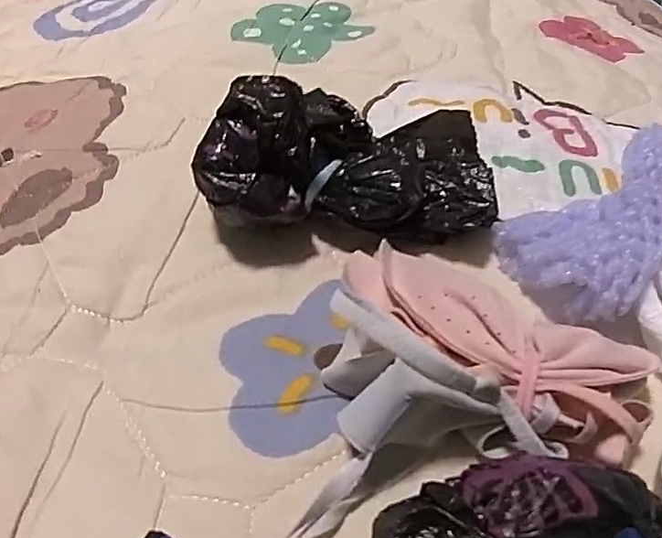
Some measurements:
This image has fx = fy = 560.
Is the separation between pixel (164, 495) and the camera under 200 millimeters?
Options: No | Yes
Yes

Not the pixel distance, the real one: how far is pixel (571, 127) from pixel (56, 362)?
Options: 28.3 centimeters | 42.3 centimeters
28.3 centimeters

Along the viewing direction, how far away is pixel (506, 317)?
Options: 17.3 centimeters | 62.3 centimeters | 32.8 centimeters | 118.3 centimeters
17.3 centimeters

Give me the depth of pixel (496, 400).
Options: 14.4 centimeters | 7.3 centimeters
14.4 centimeters

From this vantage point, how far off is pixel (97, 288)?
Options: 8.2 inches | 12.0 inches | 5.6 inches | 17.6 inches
8.2 inches

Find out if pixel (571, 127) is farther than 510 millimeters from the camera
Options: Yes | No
No

